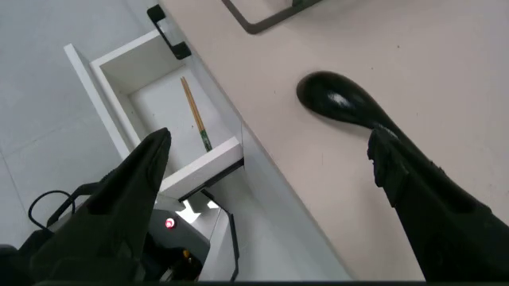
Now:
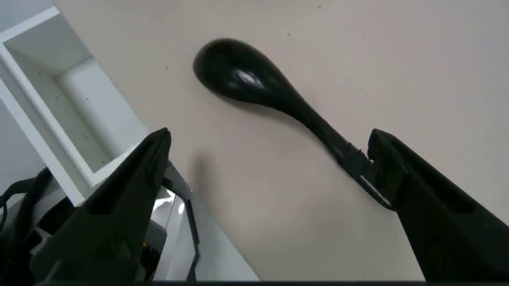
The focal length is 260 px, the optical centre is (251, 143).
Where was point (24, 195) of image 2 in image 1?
[88, 197]
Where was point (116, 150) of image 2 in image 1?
[177, 160]
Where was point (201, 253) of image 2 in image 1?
[240, 267]
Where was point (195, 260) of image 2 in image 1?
[234, 274]
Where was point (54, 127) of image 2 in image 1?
[133, 137]
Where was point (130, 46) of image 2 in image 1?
[242, 73]
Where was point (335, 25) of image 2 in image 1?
[406, 61]
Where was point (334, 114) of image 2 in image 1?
[407, 134]
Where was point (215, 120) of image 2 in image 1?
[309, 134]
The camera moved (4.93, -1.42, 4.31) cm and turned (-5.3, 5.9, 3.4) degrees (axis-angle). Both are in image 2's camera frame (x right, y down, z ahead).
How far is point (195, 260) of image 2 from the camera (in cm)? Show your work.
In image 1: (234, 274)
Lens distortion: small
With the camera's turn undone = (234, 274) rotated by (5.3, -5.9, -3.4) degrees = (215, 248)
Shift in x = 215 - 195 = 20 px
Pixels from centre = 215 - 251 = -36 px
Depth = (focal length * move right - pixels from centre * move ahead) / shift = (260 * 4.93 - (-36) * 4.31) / 20 = (1281.8 - (-155.16)) / 20 = 1436.96 / 20 = 71.8 cm
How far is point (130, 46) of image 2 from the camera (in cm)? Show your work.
In image 1: (242, 73)
Lens distortion: small
With the camera's turn undone = (242, 73) rotated by (5.3, -5.9, -3.4) degrees = (209, 47)
Shift in x = 209 - 130 = 79 px
Pixels from centre = 209 - 251 = -42 px
Depth = (focal length * move right - pixels from centre * move ahead) / shift = (260 * 4.93 - (-42) * 4.31) / 79 = (1281.8 - (-181.02)) / 79 = 1462.82 / 79 = 18.5 cm
